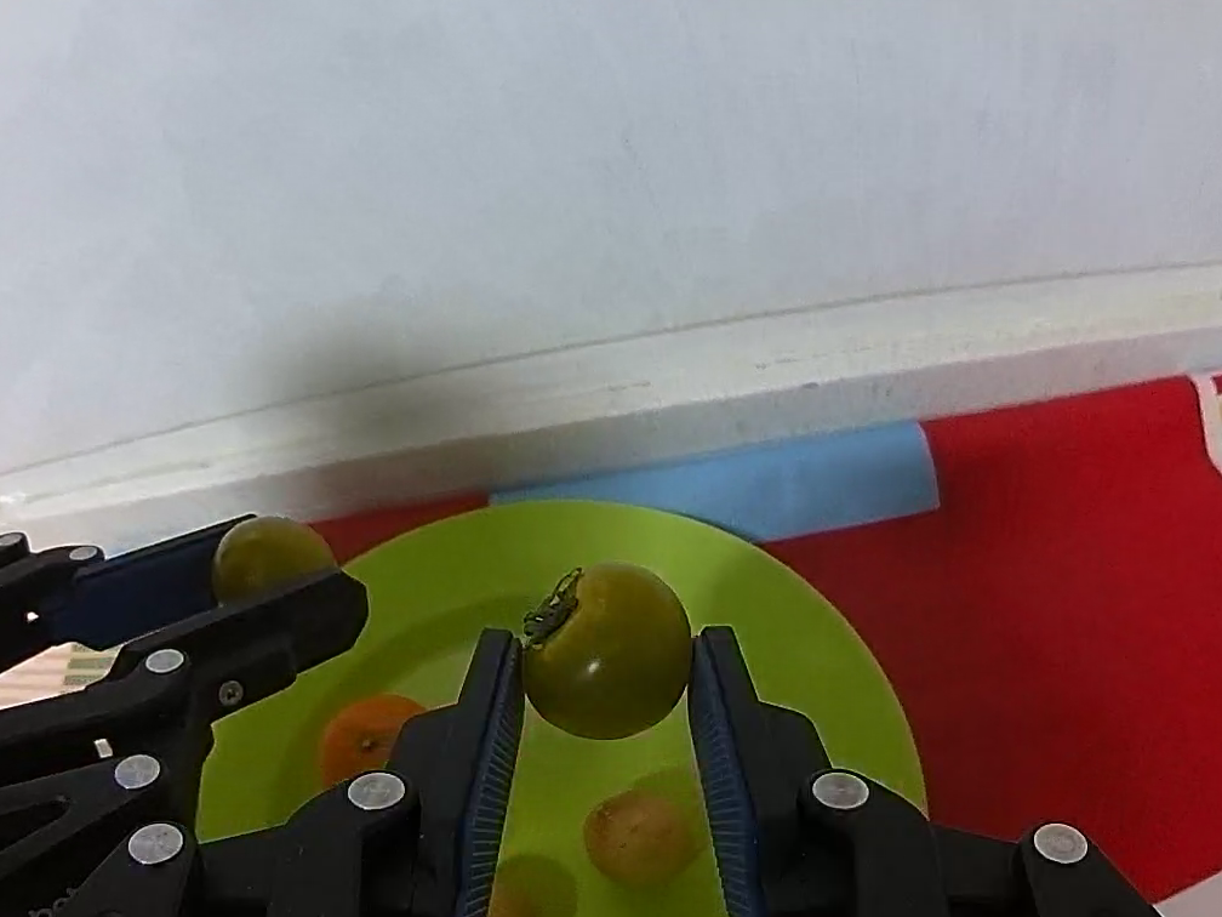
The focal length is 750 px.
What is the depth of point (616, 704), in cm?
10.9
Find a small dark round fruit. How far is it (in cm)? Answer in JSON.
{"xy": [604, 662], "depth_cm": 10.9}
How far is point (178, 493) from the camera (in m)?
0.27
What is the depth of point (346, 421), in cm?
25.8
